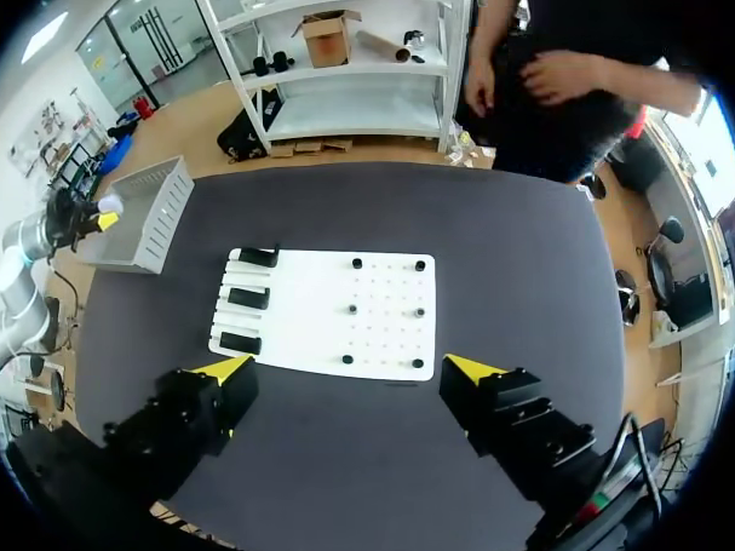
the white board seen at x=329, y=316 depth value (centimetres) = 30.9
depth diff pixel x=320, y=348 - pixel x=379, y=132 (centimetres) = -104.0
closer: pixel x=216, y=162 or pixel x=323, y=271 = pixel x=323, y=271
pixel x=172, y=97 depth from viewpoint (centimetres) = 227.6
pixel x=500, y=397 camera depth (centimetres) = 6.4
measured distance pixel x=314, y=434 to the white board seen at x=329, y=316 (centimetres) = 15.0
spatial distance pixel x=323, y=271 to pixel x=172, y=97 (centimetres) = 437.4
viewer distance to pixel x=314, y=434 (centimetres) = 26.1
